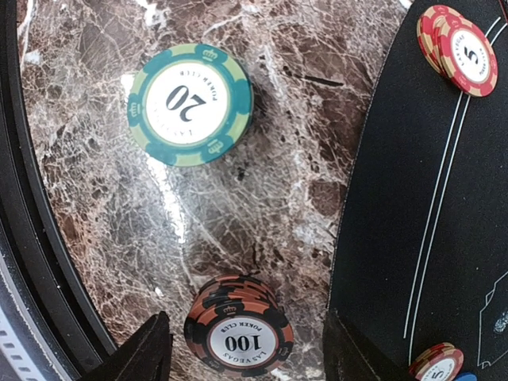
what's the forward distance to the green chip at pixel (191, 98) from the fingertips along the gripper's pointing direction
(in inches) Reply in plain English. Depth-wise, along the approach, the green chip at pixel (191, 98) lies in front of the fingers by 0.8 in.
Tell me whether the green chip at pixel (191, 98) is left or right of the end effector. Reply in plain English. Compared with the jaws, the green chip at pixel (191, 98) is off to the left.
